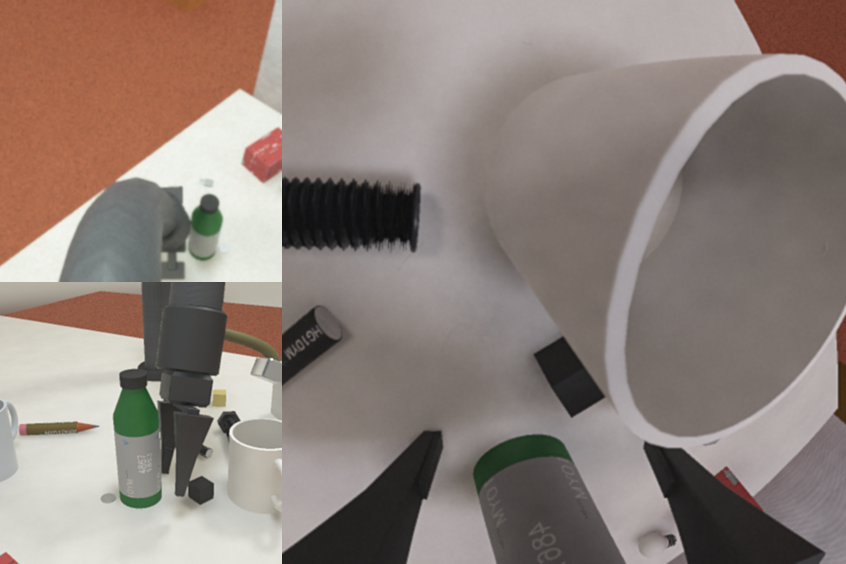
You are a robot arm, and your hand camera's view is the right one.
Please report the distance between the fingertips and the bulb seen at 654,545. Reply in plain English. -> The distance from the fingertips to the bulb seen at 654,545 is 22.8 cm.
